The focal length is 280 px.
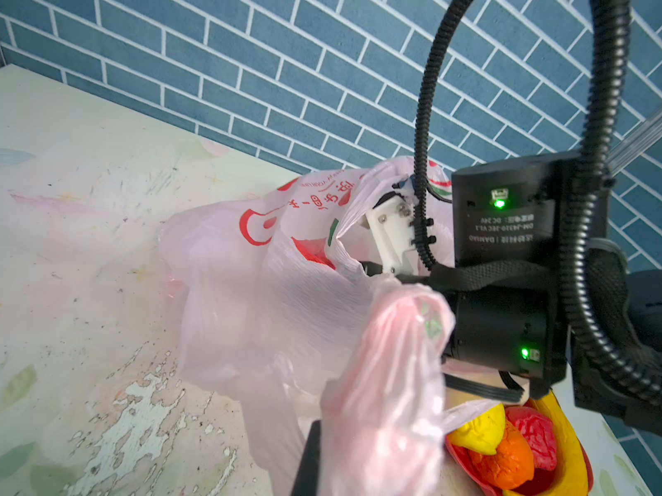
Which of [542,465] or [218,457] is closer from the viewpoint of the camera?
[218,457]

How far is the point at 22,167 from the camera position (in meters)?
0.341

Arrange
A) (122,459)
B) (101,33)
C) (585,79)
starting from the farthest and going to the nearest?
1. (585,79)
2. (101,33)
3. (122,459)

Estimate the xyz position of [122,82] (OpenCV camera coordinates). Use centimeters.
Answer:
(-38.1, -28.2, 51.9)

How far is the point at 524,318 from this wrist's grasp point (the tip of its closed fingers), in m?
0.112

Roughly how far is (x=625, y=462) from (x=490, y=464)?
427mm

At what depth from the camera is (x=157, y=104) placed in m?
0.545

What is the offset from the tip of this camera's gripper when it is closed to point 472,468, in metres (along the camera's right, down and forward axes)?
(0.171, 0.191, 0.229)

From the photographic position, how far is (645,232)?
674mm

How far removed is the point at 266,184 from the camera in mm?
541

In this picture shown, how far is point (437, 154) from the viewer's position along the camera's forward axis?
0.688 meters

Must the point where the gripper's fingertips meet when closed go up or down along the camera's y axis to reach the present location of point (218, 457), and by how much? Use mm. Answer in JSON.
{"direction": "down", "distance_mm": 120}

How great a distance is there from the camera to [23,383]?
21.4 centimetres

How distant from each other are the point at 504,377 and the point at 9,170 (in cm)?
53.9

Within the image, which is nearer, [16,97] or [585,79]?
[16,97]

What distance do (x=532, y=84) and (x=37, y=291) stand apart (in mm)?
859

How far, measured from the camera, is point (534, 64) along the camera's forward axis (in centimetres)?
58.4

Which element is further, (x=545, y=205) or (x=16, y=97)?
(x=16, y=97)

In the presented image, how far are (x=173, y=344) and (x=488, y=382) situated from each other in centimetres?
28.6

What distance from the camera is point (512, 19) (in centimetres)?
53.1

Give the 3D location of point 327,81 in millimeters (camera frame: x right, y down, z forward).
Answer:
(-8, -301, 559)

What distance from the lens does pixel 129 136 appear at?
1.528 feet

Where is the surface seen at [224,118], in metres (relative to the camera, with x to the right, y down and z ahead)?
(-0.218, -0.245, 0.576)

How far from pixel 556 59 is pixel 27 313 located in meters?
0.894

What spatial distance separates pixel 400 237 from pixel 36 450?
12.34 inches

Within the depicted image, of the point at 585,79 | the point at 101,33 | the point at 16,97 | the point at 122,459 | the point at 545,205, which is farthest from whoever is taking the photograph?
the point at 585,79

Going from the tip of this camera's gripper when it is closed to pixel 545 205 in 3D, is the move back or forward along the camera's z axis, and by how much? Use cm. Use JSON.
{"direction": "forward", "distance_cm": 3.3}
